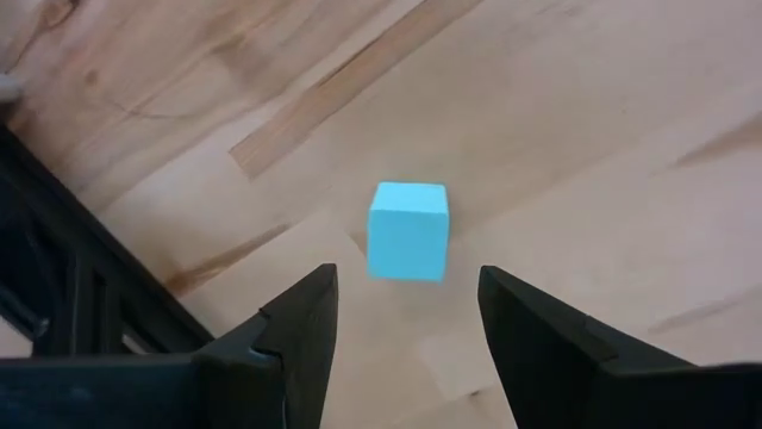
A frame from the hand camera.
* **forward distance from the jaw tips along the approach axis to the light blue cube:** 1.4 inches
* **in-hand camera vertical offset from the gripper axis to the light blue cube:** 0.3 inches up
